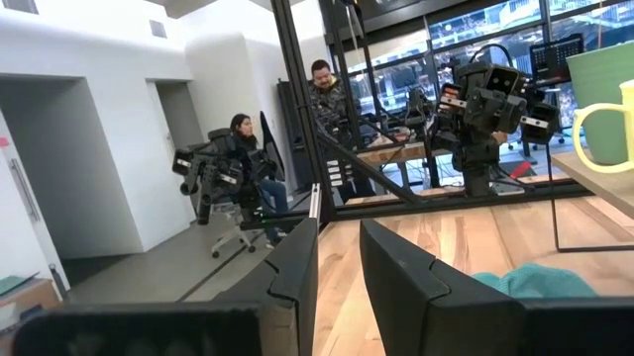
How much should the hand move up or down, in its own frame, to line up with the yellow mug?
Up 0.017m
